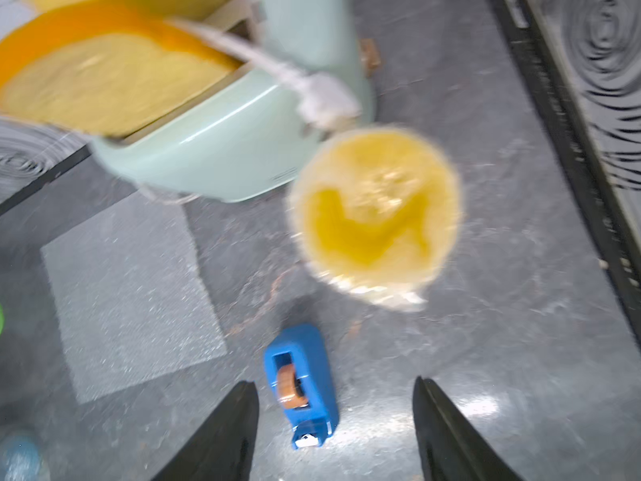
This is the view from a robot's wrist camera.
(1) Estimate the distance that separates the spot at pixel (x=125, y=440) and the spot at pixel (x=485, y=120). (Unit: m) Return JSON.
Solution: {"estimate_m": 0.65}
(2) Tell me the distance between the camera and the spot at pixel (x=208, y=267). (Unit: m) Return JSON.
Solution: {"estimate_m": 0.39}
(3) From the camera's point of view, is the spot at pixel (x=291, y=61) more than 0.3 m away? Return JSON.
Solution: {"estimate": false}
